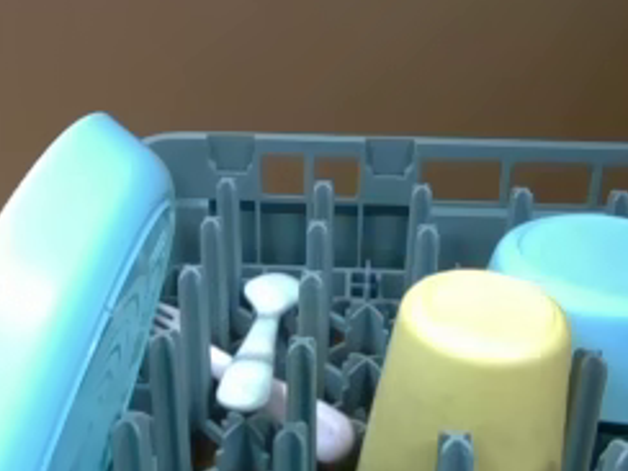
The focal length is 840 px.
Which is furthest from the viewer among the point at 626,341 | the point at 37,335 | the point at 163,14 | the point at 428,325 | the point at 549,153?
the point at 163,14

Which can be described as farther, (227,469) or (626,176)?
(626,176)

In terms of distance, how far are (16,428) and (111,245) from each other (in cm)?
3.8

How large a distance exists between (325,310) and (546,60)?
0.881ft

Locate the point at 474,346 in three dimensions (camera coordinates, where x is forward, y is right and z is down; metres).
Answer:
(0.263, 0.050, 0.035)

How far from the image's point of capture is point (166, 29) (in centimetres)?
57.6

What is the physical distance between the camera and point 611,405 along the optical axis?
329mm

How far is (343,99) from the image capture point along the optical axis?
1.949 ft

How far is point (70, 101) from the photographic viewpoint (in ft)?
1.96

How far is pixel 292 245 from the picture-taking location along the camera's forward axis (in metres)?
0.52

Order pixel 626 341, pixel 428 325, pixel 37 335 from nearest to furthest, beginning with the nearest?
pixel 37 335 < pixel 428 325 < pixel 626 341

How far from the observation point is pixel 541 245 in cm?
36.6

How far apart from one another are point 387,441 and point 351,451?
0.186ft

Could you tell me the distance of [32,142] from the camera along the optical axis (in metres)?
0.61

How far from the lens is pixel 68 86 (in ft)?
1.95

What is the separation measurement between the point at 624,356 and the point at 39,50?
0.44 metres

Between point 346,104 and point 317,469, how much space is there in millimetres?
323

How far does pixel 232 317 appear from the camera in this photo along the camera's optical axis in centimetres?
44.5

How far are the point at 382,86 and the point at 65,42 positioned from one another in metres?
0.22

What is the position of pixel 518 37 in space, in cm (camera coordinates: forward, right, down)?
(57.5, 13.9, -13.5)

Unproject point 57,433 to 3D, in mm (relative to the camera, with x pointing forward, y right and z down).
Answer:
(136, -42, 33)

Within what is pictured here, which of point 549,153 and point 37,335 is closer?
point 37,335
